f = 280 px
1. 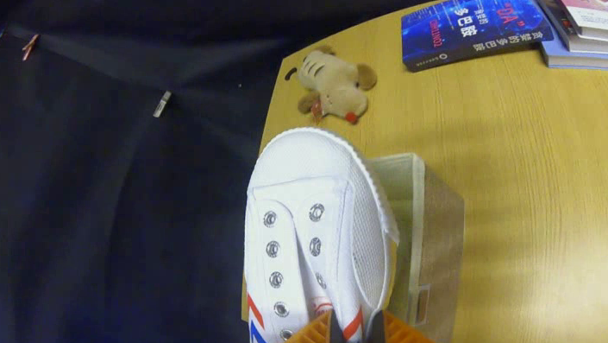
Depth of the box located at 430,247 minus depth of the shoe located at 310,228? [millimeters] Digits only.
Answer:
65
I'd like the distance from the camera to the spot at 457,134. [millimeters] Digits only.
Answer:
368
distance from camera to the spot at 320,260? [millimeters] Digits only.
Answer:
139
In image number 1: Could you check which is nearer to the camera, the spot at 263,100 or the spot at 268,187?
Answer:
spot at 268,187
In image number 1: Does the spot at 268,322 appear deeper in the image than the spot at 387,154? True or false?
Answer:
False.
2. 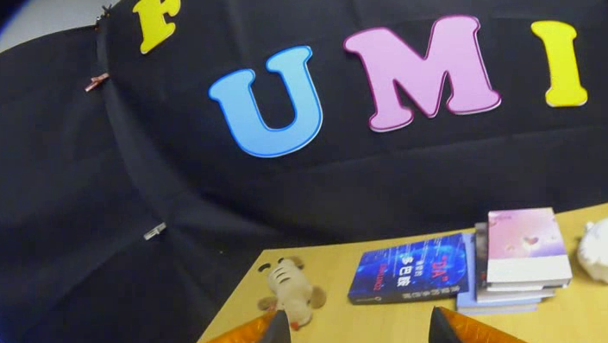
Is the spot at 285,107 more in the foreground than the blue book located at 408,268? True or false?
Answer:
False.
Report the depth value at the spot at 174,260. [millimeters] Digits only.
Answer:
1013
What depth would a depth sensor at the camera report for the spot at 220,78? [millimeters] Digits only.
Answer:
837
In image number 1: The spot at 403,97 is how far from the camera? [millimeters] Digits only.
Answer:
459
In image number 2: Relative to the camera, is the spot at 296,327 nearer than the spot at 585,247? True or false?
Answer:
False.
